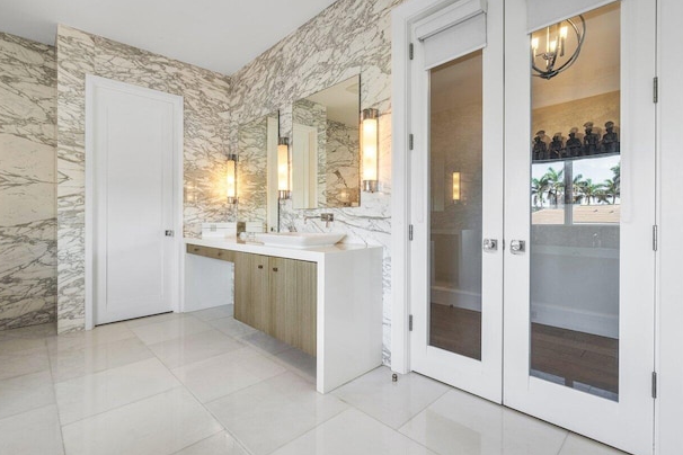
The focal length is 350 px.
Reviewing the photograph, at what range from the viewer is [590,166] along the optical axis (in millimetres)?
1739

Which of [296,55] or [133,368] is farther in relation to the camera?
[296,55]

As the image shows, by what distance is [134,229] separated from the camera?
3.78m

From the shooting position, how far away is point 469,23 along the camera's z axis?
2162 millimetres

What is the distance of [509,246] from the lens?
1984 mm

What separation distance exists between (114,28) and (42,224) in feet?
7.06

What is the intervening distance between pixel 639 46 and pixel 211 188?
160 inches

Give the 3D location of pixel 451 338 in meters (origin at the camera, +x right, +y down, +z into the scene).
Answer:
(0.74, 0.74, 2.29)

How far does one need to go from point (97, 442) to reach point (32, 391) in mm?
926

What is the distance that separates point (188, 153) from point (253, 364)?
266cm

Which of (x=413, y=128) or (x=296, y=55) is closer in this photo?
(x=413, y=128)

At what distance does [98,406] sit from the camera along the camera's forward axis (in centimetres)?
203

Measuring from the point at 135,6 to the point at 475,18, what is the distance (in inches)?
112

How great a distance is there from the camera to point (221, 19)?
10.6ft

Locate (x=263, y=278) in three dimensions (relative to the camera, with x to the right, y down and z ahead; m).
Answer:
(-0.60, 0.39, 2.65)

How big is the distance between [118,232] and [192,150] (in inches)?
47.9

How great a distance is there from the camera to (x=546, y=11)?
185 cm

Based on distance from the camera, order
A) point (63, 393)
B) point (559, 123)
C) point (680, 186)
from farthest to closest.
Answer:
point (63, 393) > point (559, 123) > point (680, 186)

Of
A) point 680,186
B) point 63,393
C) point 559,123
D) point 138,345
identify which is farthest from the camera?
point 138,345

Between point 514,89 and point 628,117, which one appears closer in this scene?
point 628,117

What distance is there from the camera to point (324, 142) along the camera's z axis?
310 centimetres

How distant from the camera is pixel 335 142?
299 cm

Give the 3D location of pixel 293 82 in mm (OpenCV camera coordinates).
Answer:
(-470, -1427, 3421)
